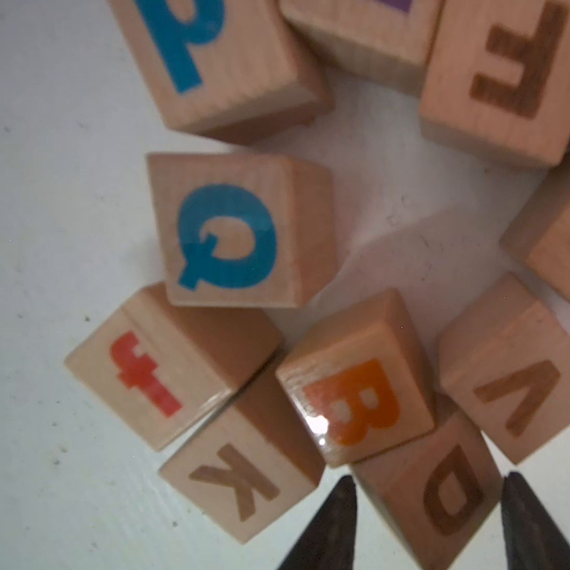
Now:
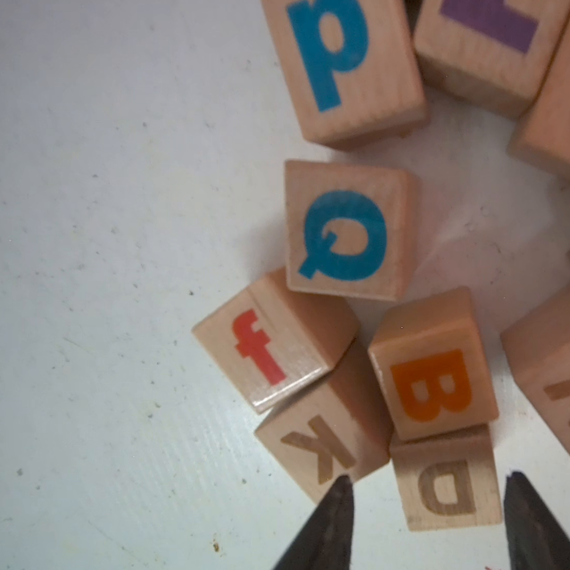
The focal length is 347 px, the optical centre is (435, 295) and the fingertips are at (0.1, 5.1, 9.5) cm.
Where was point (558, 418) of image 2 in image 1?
[494, 422]
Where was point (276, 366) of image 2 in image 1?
[169, 394]
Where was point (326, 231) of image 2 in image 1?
[205, 233]
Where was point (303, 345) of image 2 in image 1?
[197, 367]
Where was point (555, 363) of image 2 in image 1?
[483, 362]
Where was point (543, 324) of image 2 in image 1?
[474, 320]
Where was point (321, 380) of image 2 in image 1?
[227, 405]
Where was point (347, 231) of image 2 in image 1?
[229, 231]
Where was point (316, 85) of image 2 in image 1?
[170, 63]
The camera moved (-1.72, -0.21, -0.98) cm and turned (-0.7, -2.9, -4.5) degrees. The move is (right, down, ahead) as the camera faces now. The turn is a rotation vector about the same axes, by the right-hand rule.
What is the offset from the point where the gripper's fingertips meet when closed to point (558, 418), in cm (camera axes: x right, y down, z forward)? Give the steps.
Match in image 1: (494, 422)
Lens distortion: small
With the camera's turn undone = (494, 422) rotated by (0.7, 2.9, 4.5) degrees = (502, 423)
Disparity in x = 502 - 558 = -56 px
Pixels from centre = 502 - 435 = 67 px
Depth = (focal length * move right - pixels from centre * move ahead) / disparity = (347 * (-1.72) - 67 * (-0.98)) / (-56) = (-596.84 - (-65.66)) / (-56) = -531.18 / (-56) = 9.5 cm
Right of the camera ~ 3.4 cm
Down from the camera ~ 3.1 cm
From the fingertips = (right, down, depth) - fingertips = (3.4, 3.1, 9.5) - (0.1, 5.1, 9.5) = (3.3, -2.0, 0.0) cm
Would closing now pinch that exact spot? maybe
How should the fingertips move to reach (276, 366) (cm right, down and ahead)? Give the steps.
Match in image 1: (169, 394)
Lens distortion: small
With the camera's turn undone = (169, 394) rotated by (0.7, 2.9, 4.5) degrees = (190, 366)
Disparity in x = 190 - 276 = -86 px
Pixels from centre = 190 - 435 = -245 px
Depth = (focal length * move right - pixels from centre * move ahead) / disparity = (347 * (-1.72) - (-245) * (-0.98)) / (-86) = (-596.84 - 240.1) / (-86) = -836.94 / (-86) = 9.7 cm
Right of the camera = (x - centre x) * depth / focal length = (276 - 435) * 9.7 / 347 = -4.4 cm
Down from the camera = (y - centre y) * depth / focal length = (366 - 295) * 9.7 / 347 = 2.0 cm
From the fingertips = (right, down, depth) - fingertips = (-4.4, 2.0, 9.7) - (0.1, 5.1, 9.5) = (-4.5, -3.1, 0.2) cm
Would closing now pinch that exact spot? no
